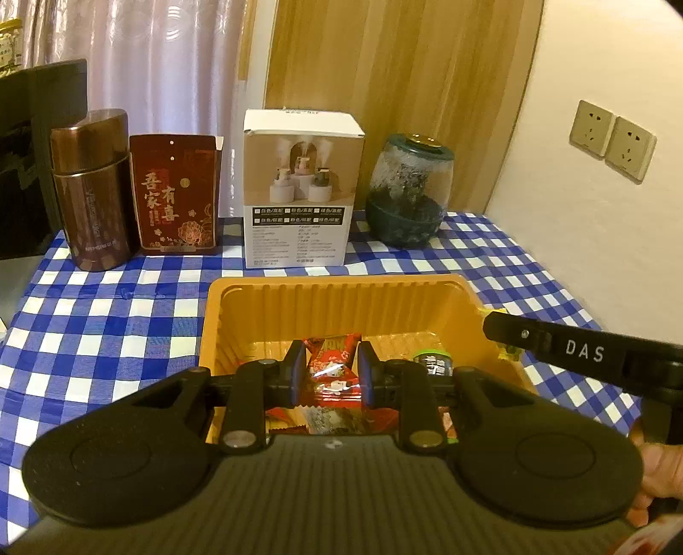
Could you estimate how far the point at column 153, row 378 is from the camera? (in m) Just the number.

0.254

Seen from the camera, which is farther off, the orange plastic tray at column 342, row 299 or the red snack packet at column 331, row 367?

orange plastic tray

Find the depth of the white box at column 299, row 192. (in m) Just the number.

0.359

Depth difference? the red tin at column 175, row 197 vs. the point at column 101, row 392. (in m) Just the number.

0.127

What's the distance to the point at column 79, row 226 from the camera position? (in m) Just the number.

0.300

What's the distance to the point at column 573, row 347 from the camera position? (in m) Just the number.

0.107

